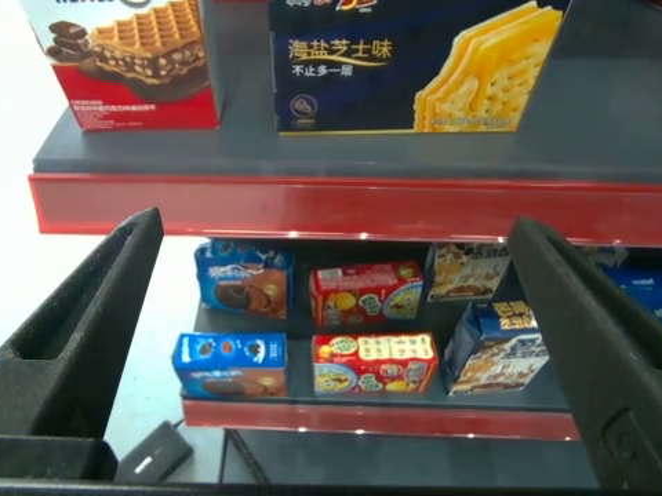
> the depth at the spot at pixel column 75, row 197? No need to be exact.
The spot at pixel column 75, row 197 sits about 0.28 meters away.
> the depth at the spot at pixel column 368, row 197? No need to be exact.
The spot at pixel column 368, row 197 sits about 0.28 meters away.
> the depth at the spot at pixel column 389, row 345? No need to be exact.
The spot at pixel column 389, row 345 sits about 0.56 meters away.
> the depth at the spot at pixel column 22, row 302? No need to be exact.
The spot at pixel column 22, row 302 sits about 1.19 meters away.
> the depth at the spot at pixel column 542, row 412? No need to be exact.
The spot at pixel column 542, row 412 sits about 0.59 meters away.
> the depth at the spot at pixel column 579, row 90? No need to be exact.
The spot at pixel column 579, row 90 sits about 0.35 meters away.
